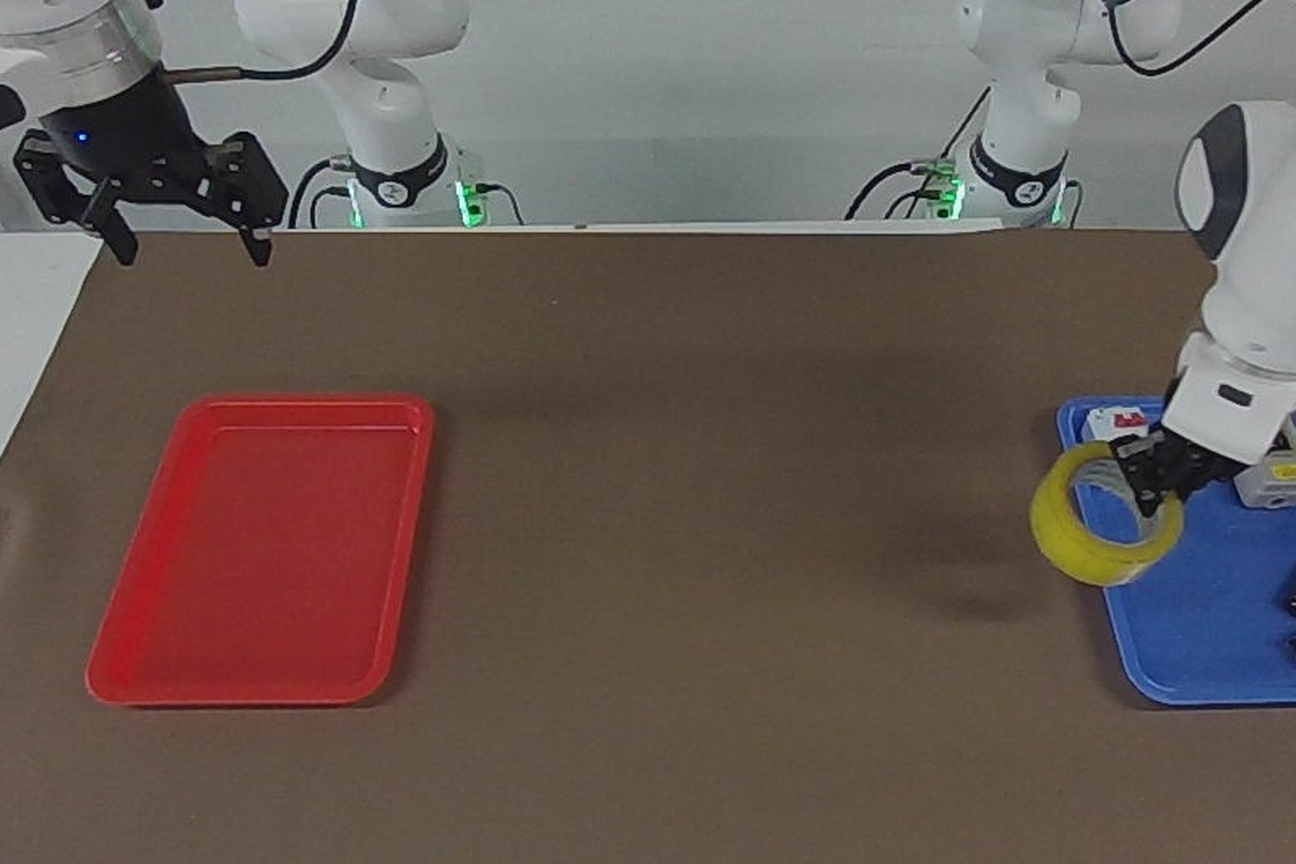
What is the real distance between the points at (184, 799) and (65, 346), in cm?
56.4
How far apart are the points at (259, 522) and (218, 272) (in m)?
0.371
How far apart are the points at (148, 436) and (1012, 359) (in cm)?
94.4
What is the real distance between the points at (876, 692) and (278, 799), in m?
0.523
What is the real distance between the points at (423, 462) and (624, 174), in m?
1.090
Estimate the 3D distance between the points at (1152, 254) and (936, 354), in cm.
32.8
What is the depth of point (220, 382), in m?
1.091
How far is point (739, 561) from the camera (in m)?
0.978
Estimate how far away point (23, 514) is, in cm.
99.0
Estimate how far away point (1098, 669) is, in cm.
91.9
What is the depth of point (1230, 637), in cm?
93.9
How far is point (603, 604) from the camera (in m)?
0.949
